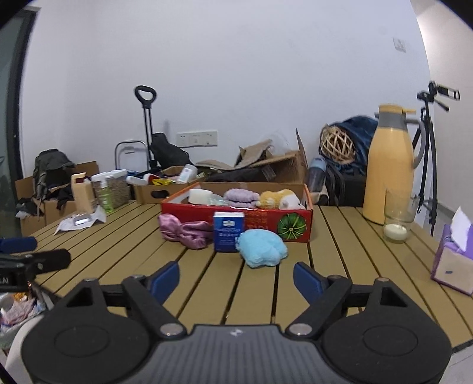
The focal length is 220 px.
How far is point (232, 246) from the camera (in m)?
0.399
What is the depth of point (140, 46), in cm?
103.5
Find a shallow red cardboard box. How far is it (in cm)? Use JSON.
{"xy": [261, 217], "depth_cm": 41.7}
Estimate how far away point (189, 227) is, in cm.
41.1
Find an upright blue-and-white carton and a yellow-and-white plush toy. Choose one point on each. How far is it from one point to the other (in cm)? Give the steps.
Upright blue-and-white carton: pixel (228, 232), depth ~ 38.7 cm
Yellow-and-white plush toy: pixel (276, 198), depth ~ 55.5 cm
Difference in the image plane ~ 13.6 cm
Depth difference = 55.5 - 38.7 = 16.8 cm
Distance = sqrt(difference in the image plane**2 + depth difference**2) = sqrt(13.6**2 + 16.8**2) = 21.6 cm
